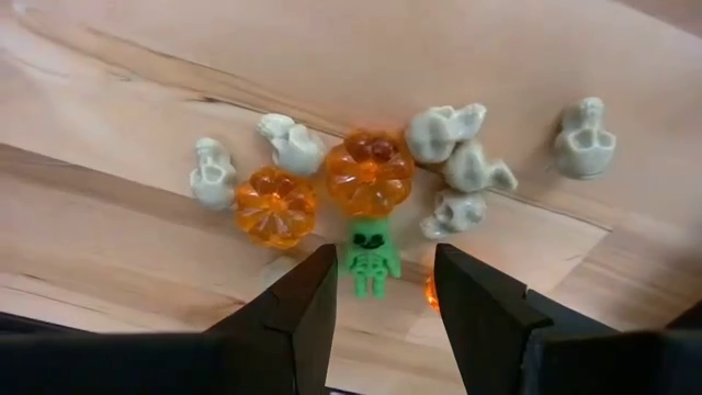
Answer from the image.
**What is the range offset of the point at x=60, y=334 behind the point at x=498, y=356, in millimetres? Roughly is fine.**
90 millimetres.

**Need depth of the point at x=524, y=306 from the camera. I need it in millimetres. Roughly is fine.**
66 millimetres.

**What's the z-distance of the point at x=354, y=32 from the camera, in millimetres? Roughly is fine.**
80 millimetres.

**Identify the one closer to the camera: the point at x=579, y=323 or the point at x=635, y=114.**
The point at x=579, y=323.

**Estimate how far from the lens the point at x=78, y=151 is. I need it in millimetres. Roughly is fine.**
103 millimetres.

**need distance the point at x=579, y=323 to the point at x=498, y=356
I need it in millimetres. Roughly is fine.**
16 millimetres.

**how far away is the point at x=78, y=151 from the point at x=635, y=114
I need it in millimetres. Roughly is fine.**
152 millimetres.

